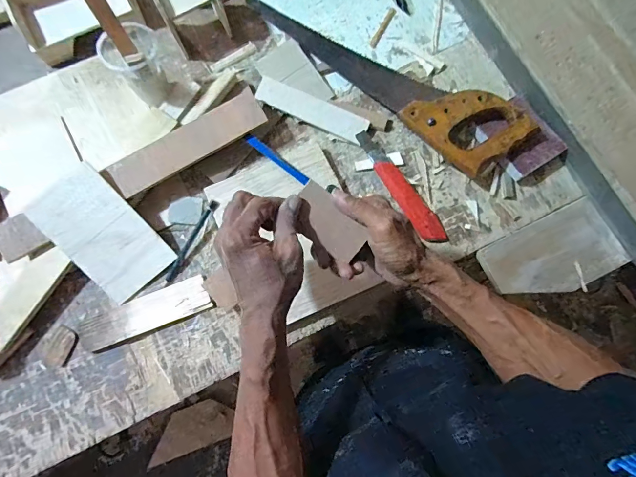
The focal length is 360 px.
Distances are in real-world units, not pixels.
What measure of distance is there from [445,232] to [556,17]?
0.386 meters

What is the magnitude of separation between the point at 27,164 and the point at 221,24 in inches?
13.76

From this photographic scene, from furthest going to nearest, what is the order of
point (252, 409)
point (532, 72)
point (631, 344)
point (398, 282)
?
point (631, 344)
point (532, 72)
point (398, 282)
point (252, 409)

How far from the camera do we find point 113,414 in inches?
17.55

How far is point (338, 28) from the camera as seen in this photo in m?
0.561

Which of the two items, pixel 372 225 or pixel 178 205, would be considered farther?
pixel 178 205

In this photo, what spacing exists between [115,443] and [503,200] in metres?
1.448

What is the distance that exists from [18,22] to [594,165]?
805 millimetres

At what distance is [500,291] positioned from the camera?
18.47 inches

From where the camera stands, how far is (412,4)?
1.878 feet

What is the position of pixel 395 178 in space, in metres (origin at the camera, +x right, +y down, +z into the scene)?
(0.104, -0.081, 0.481)

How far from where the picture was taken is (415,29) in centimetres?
56.2

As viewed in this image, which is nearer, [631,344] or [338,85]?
[338,85]

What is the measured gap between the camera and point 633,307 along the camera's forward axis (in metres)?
1.243

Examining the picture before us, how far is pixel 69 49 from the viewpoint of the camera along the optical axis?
53.6cm

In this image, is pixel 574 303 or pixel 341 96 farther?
pixel 574 303

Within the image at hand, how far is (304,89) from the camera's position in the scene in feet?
1.684

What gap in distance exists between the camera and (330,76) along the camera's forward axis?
0.537 meters

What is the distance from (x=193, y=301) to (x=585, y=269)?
1.697ft

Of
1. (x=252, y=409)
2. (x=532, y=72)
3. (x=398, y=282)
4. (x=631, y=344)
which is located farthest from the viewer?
(x=631, y=344)

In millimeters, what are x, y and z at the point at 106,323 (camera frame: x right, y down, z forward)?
(-274, 110, 463)

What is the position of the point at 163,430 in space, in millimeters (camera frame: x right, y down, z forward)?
(-540, 674, 1253)

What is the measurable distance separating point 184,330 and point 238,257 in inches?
8.83
